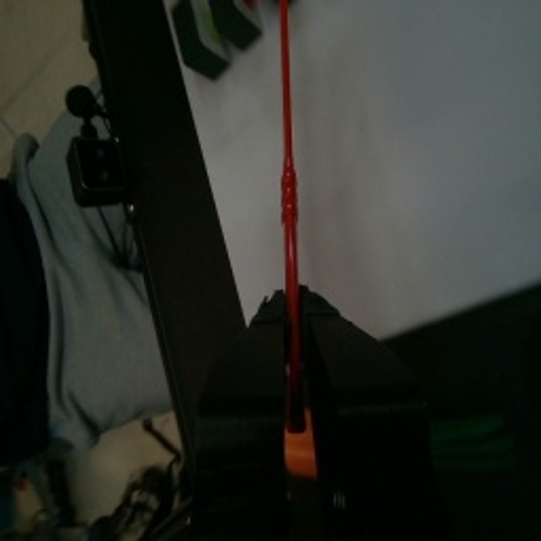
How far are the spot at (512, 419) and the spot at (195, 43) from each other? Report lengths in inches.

10.9 in

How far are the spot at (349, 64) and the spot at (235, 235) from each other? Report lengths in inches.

5.2 in

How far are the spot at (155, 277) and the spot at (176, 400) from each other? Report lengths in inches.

3.8 in

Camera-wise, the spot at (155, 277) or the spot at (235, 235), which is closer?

the spot at (235, 235)

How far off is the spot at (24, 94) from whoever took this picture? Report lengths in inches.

55.3 in

